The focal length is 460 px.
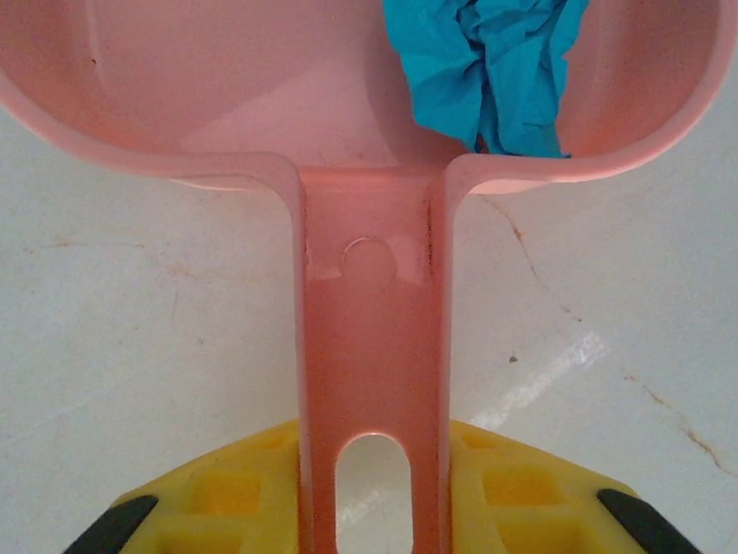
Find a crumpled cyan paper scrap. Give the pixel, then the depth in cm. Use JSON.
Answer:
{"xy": [490, 68], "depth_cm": 9.1}

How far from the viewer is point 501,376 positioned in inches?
4.43

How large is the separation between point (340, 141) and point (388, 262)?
1.56 inches

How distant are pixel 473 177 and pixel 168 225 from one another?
70 mm

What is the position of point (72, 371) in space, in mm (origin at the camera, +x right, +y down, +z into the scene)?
(-69, 22, 104)

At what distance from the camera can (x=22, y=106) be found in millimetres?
70

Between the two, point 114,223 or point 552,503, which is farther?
point 114,223

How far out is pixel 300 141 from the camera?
0.105 meters

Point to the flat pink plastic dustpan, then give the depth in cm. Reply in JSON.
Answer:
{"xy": [231, 80], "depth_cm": 10.3}

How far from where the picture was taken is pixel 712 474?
11.9 centimetres

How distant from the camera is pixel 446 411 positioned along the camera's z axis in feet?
0.254

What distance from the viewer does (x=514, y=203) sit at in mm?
110

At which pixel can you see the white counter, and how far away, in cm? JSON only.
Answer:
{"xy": [138, 324], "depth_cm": 10.4}

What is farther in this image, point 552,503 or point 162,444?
point 162,444

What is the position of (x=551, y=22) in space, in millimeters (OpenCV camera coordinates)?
(38, -53, 94)

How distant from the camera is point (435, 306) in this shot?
3.15 inches

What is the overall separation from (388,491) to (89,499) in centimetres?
7.1

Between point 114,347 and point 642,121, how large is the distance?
12.2cm

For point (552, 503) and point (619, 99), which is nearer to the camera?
point (552, 503)

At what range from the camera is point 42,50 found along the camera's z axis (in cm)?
8.5
